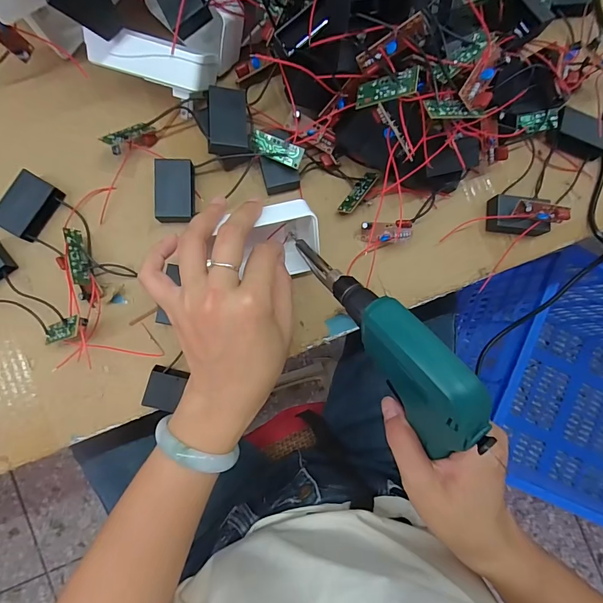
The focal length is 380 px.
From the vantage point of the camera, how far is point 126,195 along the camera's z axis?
12.43 inches

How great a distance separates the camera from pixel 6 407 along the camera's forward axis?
296mm

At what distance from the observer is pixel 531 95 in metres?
0.332

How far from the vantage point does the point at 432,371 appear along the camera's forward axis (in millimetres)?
208

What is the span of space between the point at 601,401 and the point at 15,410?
4.524ft

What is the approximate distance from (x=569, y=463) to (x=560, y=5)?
1174 millimetres

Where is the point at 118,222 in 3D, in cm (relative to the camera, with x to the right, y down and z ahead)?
(-15.2, -6.5, 31.4)

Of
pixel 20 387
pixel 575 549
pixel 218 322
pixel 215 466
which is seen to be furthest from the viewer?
pixel 575 549

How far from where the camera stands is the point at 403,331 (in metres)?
0.220

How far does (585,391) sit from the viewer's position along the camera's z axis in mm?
1096

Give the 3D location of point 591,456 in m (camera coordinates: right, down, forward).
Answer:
(0.836, 0.447, 1.093)

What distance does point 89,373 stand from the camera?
302mm

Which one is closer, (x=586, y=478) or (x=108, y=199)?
(x=108, y=199)

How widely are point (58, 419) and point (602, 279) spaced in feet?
3.172

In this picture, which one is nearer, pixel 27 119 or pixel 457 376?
pixel 457 376

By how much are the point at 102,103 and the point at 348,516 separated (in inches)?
16.33

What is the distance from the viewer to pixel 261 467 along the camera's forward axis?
480 millimetres

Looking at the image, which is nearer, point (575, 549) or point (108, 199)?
point (108, 199)

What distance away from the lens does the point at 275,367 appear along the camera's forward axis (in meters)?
0.253

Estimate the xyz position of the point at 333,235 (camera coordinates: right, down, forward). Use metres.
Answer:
(0.028, -0.057, 0.329)

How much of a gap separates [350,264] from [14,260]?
0.275m

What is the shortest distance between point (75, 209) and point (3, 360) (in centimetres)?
13.2

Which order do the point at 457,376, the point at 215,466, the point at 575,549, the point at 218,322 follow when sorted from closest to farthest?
the point at 457,376 < the point at 218,322 < the point at 215,466 < the point at 575,549
